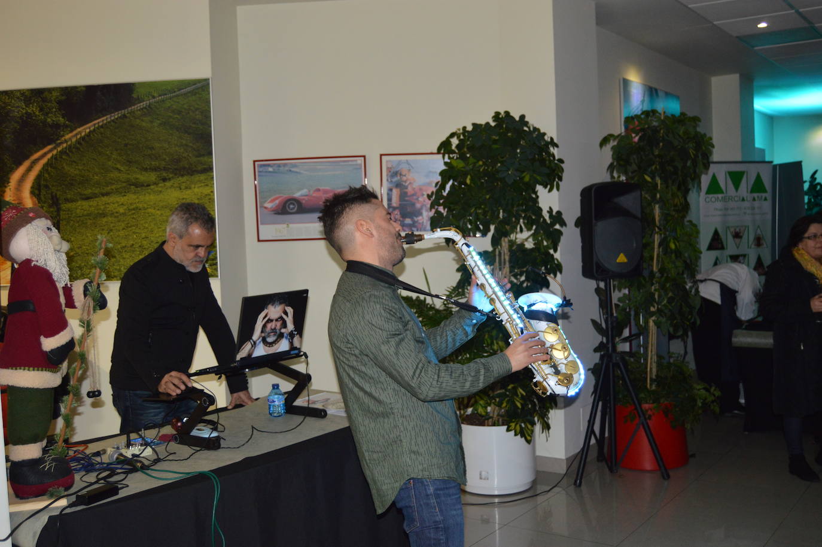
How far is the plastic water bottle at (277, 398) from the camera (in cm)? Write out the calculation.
Endpoints: (275, 383), (277, 417)
Real span ≈ 15.2 cm
Apparent span = √((277 − 275)² + (417 − 383)²) = 34 px
Focal length ≈ 690 px
Distance = focal length × real span ÷ apparent span = 690 × 15.2 ÷ 34 = 308.5 cm
